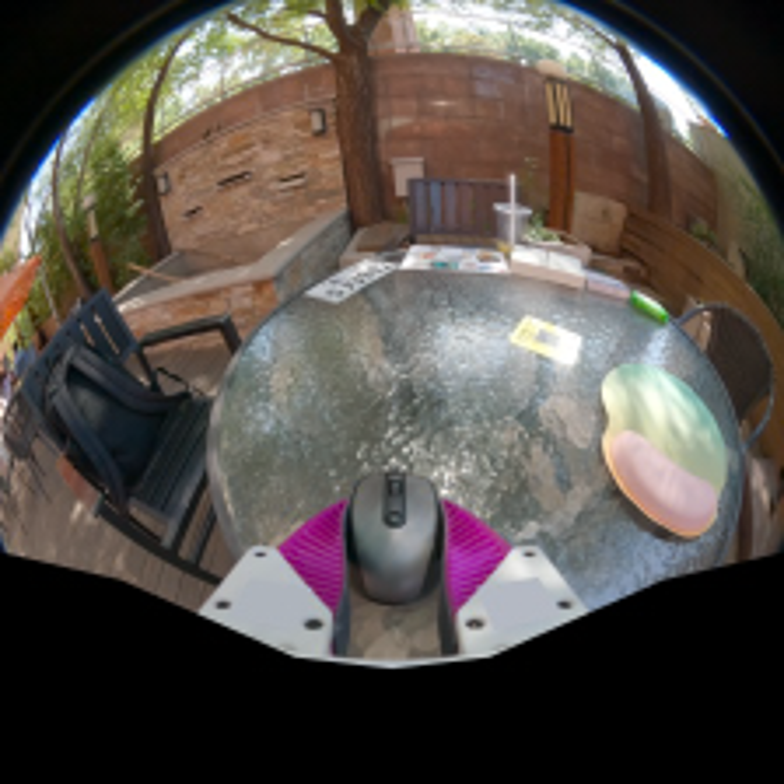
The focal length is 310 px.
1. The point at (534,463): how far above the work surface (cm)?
approximately 0.0 cm
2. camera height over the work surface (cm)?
approximately 21.4 cm
